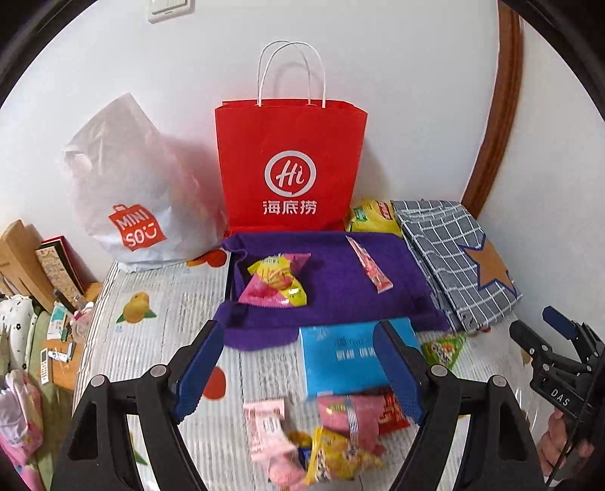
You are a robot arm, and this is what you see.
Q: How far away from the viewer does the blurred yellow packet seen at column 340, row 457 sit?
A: 6.0 inches
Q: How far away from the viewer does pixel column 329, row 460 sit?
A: 6.1 inches
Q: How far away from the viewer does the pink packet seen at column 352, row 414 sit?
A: 8.3 inches
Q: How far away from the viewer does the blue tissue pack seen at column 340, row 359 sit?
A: 9.7 inches
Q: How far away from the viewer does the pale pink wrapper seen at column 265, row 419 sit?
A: 8.9 inches
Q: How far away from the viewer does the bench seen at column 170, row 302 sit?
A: 13.8 inches
